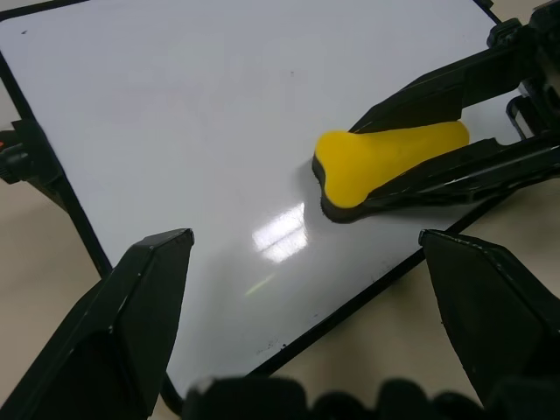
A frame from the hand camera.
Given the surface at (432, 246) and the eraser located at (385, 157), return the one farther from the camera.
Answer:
The eraser located at (385, 157)
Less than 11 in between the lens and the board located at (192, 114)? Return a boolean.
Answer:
True
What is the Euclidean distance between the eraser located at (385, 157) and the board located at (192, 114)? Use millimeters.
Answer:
90 mm
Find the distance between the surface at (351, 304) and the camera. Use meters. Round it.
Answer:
0.14 m
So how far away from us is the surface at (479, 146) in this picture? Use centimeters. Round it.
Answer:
12 cm
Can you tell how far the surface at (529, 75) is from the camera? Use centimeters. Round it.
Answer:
14 cm
